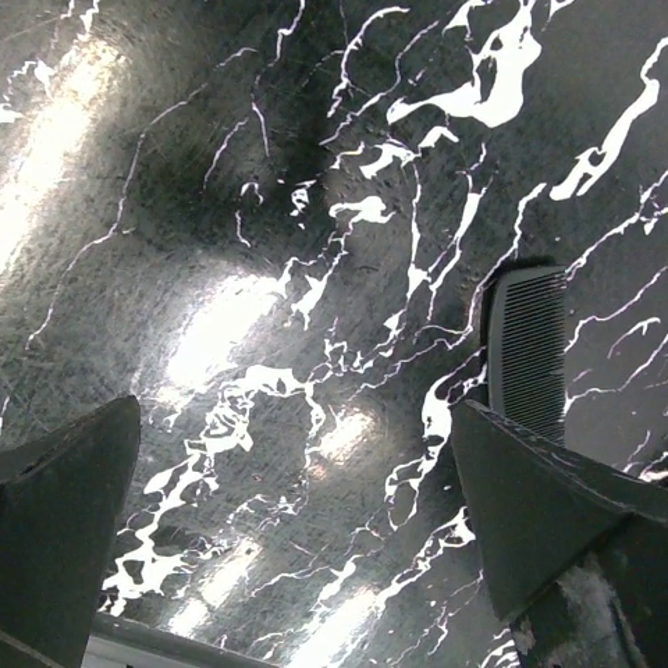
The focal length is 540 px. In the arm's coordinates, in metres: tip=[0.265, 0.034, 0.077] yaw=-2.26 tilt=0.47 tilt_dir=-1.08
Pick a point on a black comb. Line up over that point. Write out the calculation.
Black comb: at (526, 323)
Spot straight below the gripper: (263, 314)
Error right in the image ≈ 0.113 m
Error up in the image ≈ -0.010 m
Image right, in the arm's axes = (cos(yaw), sin(yaw)) = (cos(-2.26), sin(-2.26)) = (-0.636, -0.772)
Image up, in the arm's axes = (-sin(yaw), cos(yaw)) = (0.772, -0.636)
Move = error right · image right + error up · image up = 0.113 · (-0.636, -0.772) + (-0.010) · (0.772, -0.636) = (-0.080, -0.081) m
Goal = tip + move = (0.265, 0.034) + (-0.080, -0.081) = (0.185, -0.047) m
Length of the move = √((-0.080)² + (-0.081)²) = 0.114 m
Lined up before moving (within 0.02 m)? 0.114 ≥ 0.02, so no
